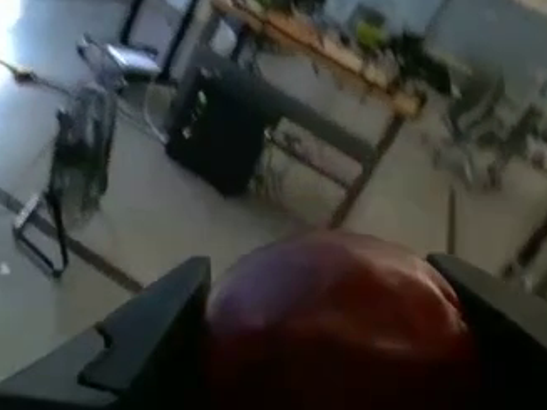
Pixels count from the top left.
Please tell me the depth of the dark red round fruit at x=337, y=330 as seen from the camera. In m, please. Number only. 0.07
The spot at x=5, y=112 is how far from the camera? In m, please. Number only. 2.54
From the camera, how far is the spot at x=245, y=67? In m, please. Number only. 3.09
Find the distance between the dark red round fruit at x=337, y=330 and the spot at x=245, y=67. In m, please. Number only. 3.13
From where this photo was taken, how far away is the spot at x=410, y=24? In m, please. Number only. 4.09
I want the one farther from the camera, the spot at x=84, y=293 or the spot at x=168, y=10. spot at x=168, y=10
